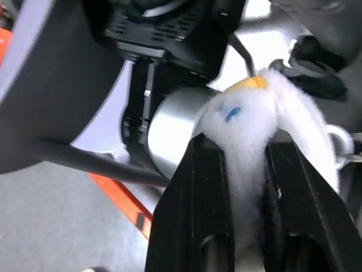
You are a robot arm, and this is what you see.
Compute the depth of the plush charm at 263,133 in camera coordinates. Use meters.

0.08 m

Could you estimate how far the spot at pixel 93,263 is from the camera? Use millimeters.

1182 mm

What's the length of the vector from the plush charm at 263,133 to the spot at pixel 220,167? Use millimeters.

16 mm

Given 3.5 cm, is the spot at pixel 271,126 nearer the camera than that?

nope

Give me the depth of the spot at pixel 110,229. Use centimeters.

117 cm

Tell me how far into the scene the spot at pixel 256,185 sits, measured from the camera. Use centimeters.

8 cm

